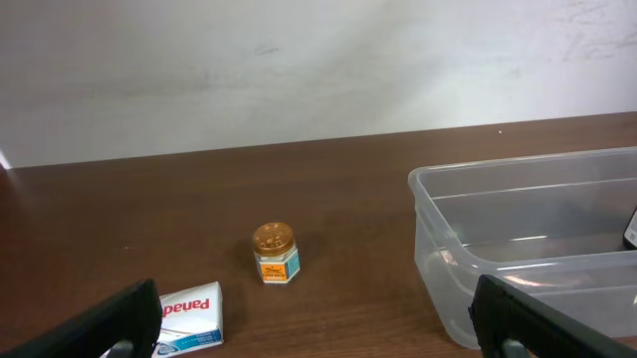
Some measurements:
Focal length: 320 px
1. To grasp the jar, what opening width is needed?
around 38 mm
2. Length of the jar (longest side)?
around 59 mm
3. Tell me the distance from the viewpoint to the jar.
around 298 mm
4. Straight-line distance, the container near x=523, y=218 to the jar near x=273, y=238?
around 250 mm
